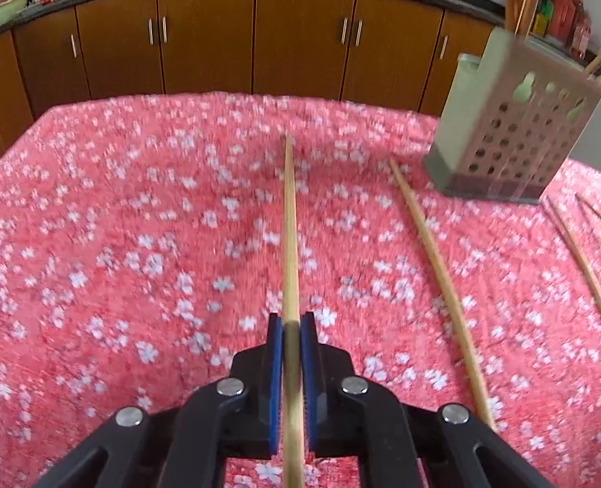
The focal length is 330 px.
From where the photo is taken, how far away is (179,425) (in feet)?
0.200

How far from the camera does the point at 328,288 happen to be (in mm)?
180

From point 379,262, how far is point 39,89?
1.735 metres

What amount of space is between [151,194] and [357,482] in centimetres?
21.8

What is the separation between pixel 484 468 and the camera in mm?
51

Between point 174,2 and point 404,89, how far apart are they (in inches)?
40.77

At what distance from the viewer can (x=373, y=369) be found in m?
0.150

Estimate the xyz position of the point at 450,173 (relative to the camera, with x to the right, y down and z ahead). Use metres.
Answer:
(0.121, -0.057, 0.241)

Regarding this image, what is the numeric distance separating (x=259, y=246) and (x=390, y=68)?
1327 mm

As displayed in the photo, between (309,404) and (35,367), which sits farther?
(35,367)

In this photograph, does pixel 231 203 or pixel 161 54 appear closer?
pixel 231 203

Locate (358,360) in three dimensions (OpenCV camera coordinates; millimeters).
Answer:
(29, 58, 153)

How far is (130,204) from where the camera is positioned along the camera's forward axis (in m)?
0.208

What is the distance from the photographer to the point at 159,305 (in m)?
0.160

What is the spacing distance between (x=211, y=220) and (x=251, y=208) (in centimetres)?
2.8

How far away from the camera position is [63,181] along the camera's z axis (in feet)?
0.714

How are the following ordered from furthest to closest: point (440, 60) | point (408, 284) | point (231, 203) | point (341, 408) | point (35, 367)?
1. point (440, 60)
2. point (231, 203)
3. point (408, 284)
4. point (35, 367)
5. point (341, 408)

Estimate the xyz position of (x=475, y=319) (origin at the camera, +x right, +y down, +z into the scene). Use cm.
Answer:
(10.6, 4.6, 17.5)

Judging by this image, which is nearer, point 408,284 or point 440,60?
point 408,284

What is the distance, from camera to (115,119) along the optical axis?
0.285 metres

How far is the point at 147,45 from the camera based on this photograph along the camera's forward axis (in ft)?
3.427

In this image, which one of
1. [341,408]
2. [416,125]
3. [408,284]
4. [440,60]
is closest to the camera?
[341,408]

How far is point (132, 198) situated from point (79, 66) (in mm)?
1402
